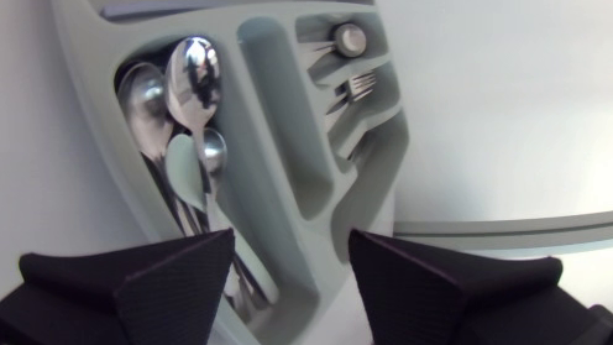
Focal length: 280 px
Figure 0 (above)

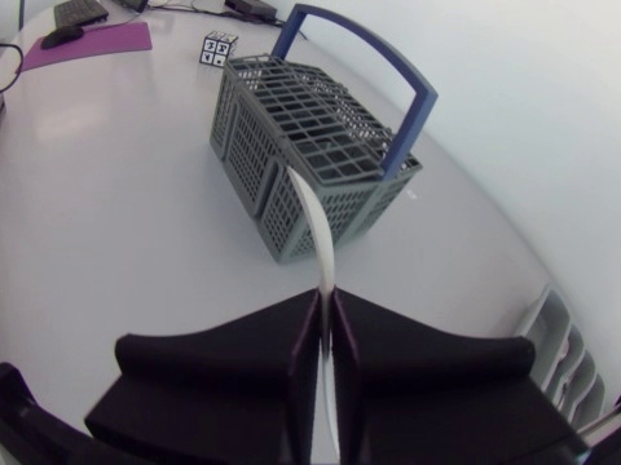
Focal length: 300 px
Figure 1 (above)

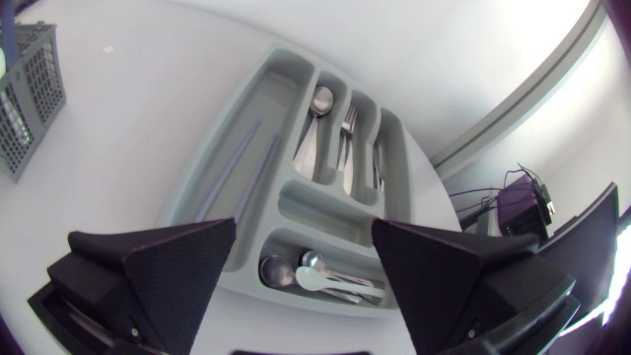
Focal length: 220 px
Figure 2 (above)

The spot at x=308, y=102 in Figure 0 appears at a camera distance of 17.1cm.
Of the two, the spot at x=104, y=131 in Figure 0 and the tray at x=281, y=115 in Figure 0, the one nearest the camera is the spot at x=104, y=131 in Figure 0.
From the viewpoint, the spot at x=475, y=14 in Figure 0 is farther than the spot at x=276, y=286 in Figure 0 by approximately 22.4cm.
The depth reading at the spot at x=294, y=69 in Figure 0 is 16.2cm.
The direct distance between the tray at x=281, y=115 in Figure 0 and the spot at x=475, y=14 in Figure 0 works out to 49.4cm.
